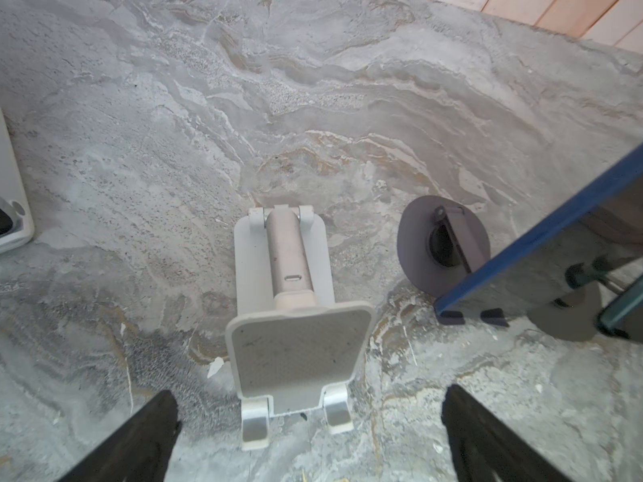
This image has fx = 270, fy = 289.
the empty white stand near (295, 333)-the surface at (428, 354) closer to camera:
empty white stand near (295, 333)
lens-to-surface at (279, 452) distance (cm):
16.3
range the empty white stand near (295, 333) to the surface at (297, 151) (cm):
15.6
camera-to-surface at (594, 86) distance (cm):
33.4
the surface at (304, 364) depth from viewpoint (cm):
13.0
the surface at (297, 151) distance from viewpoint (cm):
22.7
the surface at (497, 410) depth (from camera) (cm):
20.0
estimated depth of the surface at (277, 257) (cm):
15.3
